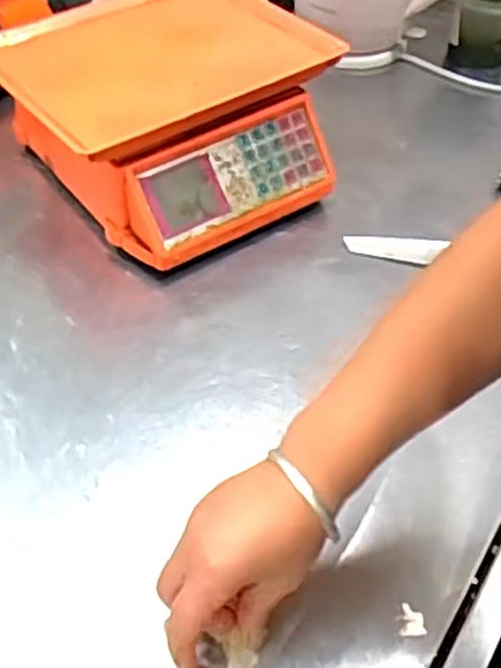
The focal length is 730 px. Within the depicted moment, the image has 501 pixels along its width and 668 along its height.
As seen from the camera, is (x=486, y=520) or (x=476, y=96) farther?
(x=476, y=96)

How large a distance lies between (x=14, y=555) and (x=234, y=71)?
1.485 ft

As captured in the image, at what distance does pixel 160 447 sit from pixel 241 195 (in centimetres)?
25.4

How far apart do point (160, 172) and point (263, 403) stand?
221 mm

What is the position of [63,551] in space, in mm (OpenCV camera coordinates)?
(-125, 145, 486)

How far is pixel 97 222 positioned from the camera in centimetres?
69.7

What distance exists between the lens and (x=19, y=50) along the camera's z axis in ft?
2.156

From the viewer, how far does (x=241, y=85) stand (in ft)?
2.090

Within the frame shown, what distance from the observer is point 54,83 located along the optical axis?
24.66 inches

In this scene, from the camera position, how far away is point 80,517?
0.503m

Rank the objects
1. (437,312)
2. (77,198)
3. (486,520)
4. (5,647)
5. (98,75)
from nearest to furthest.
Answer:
(437,312) < (5,647) < (486,520) < (98,75) < (77,198)

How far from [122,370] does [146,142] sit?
19.0 centimetres

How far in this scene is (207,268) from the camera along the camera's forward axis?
67.1cm

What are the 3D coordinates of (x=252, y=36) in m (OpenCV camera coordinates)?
(0.002, -0.303, 0.738)

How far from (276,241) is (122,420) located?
24.6 centimetres

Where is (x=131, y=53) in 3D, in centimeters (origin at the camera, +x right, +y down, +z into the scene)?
(-11.2, -26.4, 67.5)

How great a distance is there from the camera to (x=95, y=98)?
619 mm

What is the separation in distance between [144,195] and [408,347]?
0.316m

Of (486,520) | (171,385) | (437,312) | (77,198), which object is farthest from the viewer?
(77,198)

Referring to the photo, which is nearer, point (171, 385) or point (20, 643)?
point (20, 643)

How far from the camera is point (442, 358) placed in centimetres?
39.3

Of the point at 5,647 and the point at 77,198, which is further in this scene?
the point at 77,198

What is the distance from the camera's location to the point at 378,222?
73.6 centimetres
